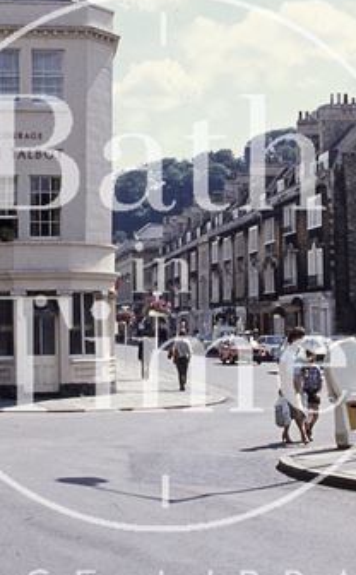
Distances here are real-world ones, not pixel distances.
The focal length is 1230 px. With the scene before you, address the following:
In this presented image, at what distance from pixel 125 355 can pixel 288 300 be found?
505 inches

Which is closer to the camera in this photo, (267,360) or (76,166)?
(76,166)

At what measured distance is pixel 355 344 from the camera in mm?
25884

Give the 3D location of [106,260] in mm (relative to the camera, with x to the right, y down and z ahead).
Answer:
(-2034, -759, 35099)

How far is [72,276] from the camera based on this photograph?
3402 cm

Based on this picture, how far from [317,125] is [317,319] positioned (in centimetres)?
1126

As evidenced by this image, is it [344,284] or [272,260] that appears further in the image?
[272,260]

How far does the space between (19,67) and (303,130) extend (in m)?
39.8

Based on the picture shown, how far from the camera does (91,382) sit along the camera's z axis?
34.7m

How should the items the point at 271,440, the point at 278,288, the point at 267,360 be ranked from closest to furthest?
the point at 271,440, the point at 267,360, the point at 278,288

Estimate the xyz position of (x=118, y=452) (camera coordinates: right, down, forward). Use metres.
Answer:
(-0.92, 2.57, 19.10)

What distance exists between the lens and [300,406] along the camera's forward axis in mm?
19798

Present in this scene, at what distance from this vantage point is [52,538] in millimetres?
10848

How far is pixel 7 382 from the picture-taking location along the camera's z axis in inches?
1346

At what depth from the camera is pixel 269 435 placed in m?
21.9

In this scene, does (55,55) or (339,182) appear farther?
(339,182)

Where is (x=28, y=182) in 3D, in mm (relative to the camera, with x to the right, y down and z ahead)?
(-4269, -3000, 34908)

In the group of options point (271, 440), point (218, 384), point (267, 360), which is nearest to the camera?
point (271, 440)

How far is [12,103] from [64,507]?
2352cm

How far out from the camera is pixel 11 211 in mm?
35028

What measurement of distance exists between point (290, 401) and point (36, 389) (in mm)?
15735

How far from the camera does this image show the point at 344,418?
716 inches

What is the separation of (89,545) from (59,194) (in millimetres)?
24839
